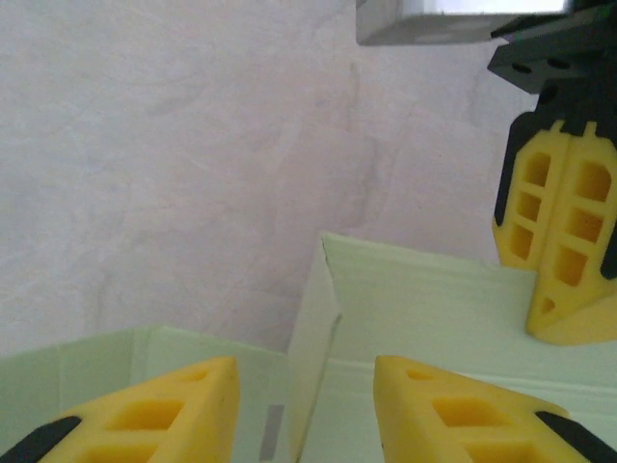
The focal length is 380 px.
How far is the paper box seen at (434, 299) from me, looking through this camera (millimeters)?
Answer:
It's 115 mm away.
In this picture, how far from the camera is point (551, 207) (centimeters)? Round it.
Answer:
Approximately 11 cm.
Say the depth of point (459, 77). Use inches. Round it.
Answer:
Maybe 16 in.
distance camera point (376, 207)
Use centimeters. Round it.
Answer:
27 cm from the camera.
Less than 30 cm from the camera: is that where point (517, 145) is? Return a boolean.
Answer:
True
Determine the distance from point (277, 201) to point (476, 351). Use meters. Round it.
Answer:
Around 0.16 m, point to point.
